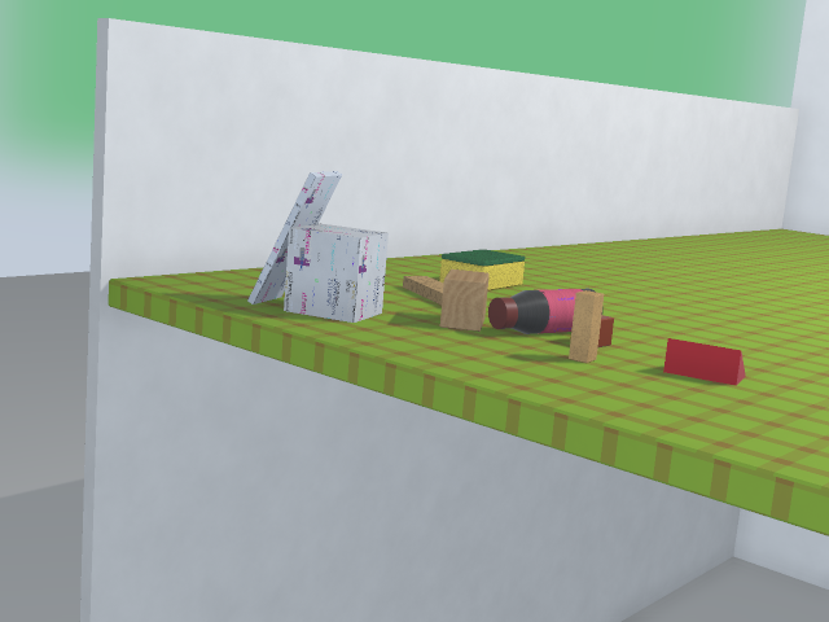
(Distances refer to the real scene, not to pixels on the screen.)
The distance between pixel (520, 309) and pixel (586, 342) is 3.9 inches.
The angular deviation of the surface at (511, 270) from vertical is 2°.
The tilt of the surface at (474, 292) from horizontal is 90°.
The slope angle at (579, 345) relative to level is 90°.
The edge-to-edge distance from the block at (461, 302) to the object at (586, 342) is 4.4 inches.
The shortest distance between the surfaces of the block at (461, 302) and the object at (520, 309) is 0.2 inches.
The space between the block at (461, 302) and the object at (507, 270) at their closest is 6.5 inches.
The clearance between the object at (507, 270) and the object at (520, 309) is 7.1 inches.
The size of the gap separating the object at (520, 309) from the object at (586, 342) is 2.8 inches.
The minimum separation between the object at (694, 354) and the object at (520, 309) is 4.5 inches.
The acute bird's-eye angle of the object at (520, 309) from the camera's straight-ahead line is 57°.
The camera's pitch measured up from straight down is 79°.
